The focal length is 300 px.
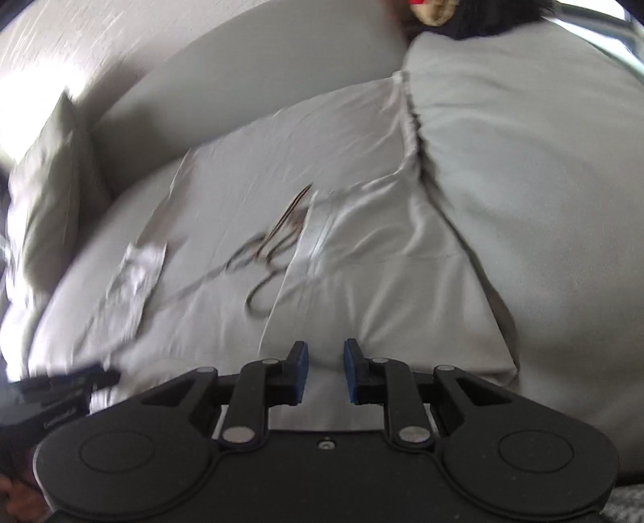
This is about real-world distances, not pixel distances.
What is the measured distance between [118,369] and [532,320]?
32.1 cm

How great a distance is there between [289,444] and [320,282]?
154 millimetres

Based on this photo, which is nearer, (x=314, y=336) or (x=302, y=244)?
(x=314, y=336)

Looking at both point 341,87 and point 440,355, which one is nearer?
point 440,355

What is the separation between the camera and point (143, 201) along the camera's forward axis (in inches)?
20.49

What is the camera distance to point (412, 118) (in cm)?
33.0

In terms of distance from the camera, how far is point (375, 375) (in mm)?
96

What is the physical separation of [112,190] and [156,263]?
67.6 cm

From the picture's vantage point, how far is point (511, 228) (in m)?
0.159

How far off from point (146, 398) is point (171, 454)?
28 mm

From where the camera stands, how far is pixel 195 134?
0.584 meters

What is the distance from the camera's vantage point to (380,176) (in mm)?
271

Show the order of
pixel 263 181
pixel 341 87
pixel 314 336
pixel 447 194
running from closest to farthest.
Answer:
pixel 314 336 → pixel 447 194 → pixel 263 181 → pixel 341 87

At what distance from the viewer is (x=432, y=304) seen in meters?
0.170

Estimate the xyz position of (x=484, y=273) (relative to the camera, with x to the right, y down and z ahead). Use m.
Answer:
(0.098, -0.004, 0.171)

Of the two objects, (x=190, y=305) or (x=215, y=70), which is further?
(x=215, y=70)

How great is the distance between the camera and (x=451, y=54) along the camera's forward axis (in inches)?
11.30

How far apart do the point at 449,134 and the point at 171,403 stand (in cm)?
28.7

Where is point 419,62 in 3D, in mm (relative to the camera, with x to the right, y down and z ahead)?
(138, -328, 353)

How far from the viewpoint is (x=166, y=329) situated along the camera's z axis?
232 millimetres

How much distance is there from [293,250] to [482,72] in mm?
274

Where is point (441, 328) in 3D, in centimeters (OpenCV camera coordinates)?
(6.4, 2.8, 16.0)

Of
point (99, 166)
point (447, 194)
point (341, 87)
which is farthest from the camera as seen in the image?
point (99, 166)
